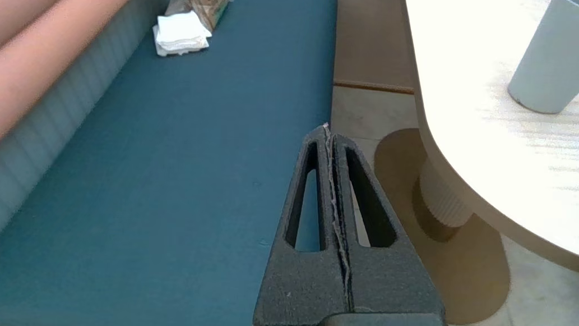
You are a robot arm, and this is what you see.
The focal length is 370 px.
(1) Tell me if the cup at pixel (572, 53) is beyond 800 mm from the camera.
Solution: No.
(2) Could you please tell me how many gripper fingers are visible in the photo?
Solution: Two
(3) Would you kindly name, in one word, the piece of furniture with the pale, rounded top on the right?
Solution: Table
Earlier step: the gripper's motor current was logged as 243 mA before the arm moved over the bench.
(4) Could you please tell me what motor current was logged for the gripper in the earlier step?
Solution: 243 mA
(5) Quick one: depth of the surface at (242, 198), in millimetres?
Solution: 670 mm.
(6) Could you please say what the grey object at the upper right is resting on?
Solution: The table
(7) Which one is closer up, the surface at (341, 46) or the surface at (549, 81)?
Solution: The surface at (549, 81).
